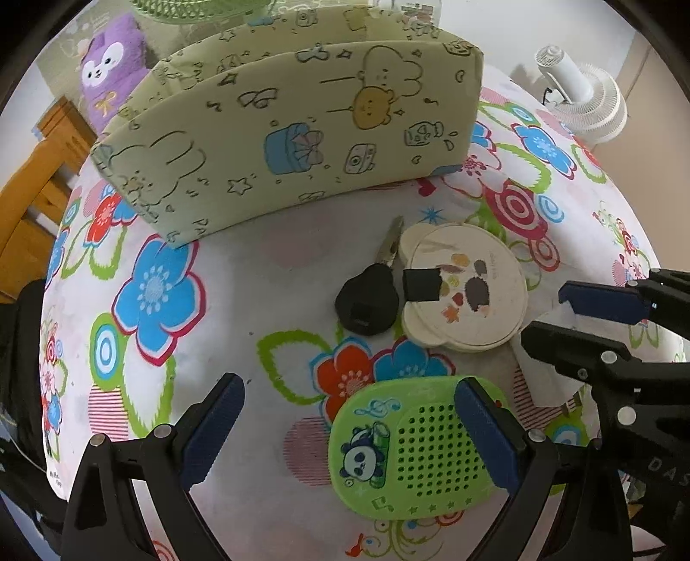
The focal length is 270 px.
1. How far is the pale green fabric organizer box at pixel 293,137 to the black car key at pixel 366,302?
They're about 3.5 inches apart.
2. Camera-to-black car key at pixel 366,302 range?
5.2 inches.
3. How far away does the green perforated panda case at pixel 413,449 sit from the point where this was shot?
Maybe 4.2 inches.
